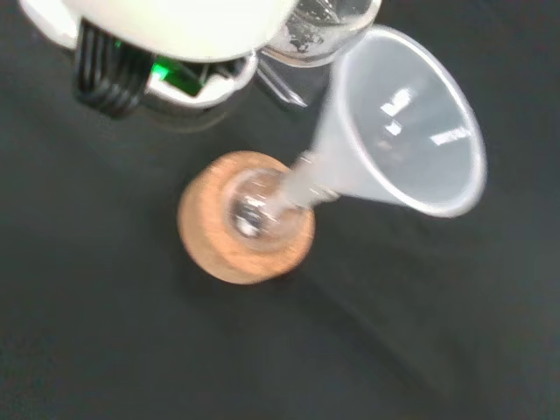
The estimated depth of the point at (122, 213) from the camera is 30.4 centimetres.
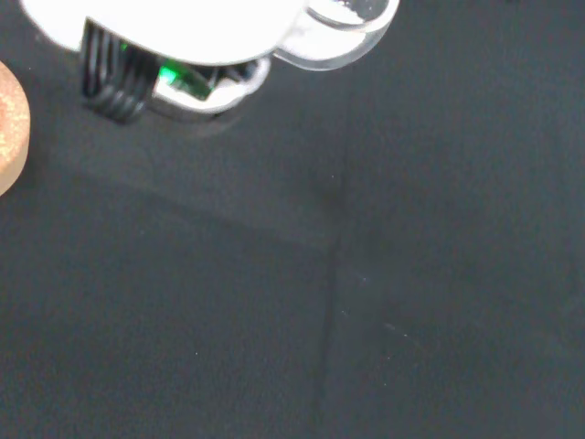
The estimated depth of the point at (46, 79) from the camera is 30.2 centimetres.
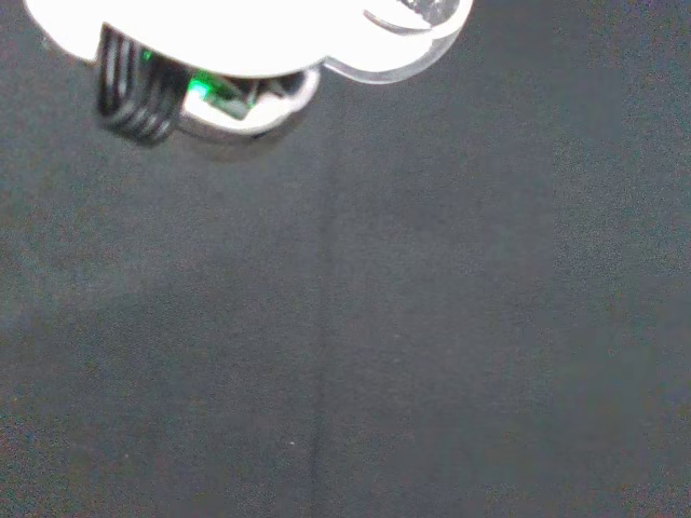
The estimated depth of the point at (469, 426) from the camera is 24.9 centimetres.
